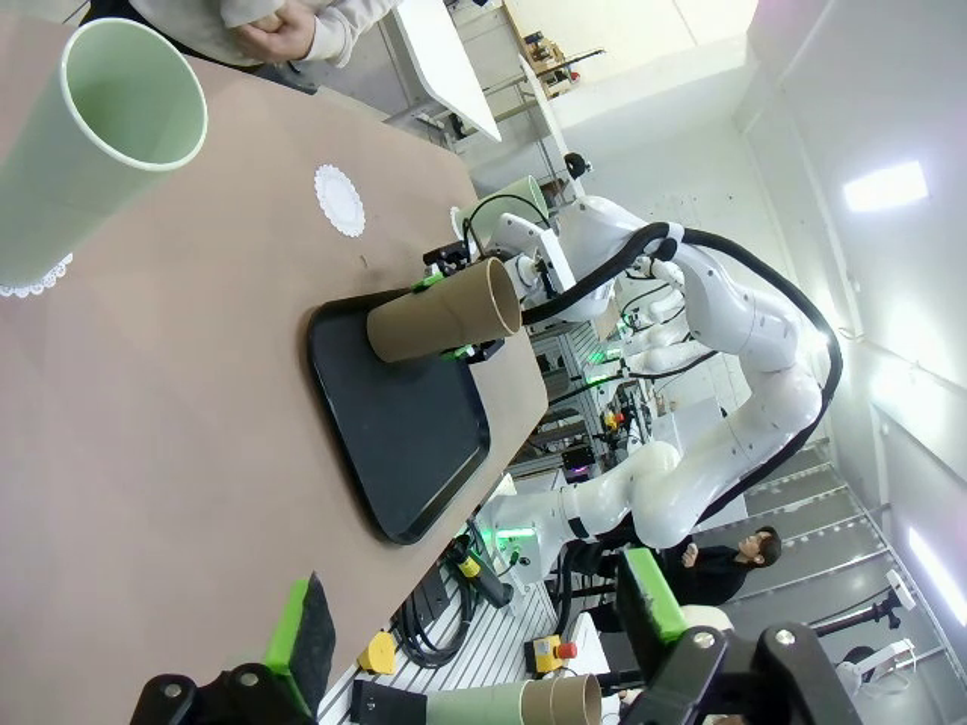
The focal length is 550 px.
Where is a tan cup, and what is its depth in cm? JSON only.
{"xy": [472, 308], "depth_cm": 55.1}
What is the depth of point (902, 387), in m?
2.88
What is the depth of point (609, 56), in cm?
382.8
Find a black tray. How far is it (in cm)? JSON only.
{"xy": [408, 419], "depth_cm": 63.9}
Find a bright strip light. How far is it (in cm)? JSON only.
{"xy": [898, 185], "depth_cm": 235.1}
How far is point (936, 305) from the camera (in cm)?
231.9
